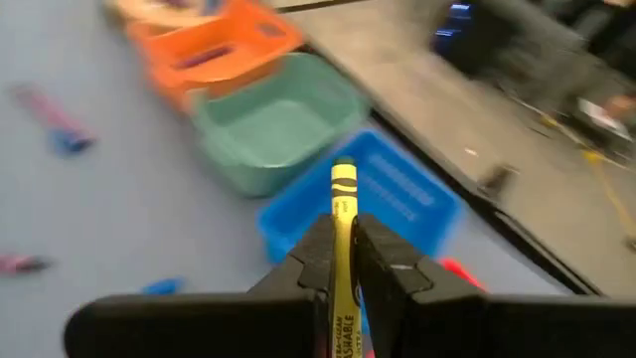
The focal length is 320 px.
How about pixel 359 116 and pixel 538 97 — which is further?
pixel 538 97

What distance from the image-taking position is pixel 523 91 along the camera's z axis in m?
2.635

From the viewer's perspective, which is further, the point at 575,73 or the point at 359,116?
the point at 575,73

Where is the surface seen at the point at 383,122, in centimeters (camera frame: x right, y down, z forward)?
(8.3, -7.0, 40.9)

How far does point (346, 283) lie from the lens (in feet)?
0.312

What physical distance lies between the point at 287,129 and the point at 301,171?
0.091m

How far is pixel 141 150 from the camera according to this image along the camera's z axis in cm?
28.4

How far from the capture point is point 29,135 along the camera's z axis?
261 millimetres

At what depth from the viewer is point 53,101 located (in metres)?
0.286

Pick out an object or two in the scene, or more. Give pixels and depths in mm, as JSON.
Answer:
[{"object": "blue tray", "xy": [383, 194], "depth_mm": 321}, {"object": "green tray", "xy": [273, 125], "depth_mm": 347}]

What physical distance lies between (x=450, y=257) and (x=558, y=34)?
279.3 cm

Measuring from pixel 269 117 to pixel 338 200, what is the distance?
0.857ft

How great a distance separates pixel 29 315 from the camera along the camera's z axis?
192mm

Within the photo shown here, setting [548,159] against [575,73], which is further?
[575,73]

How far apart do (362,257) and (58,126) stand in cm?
30.1

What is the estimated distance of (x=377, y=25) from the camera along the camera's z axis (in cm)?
266.6

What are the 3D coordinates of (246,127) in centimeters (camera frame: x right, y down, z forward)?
(-7.2, -5.1, 33.1)

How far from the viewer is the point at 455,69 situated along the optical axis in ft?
8.613
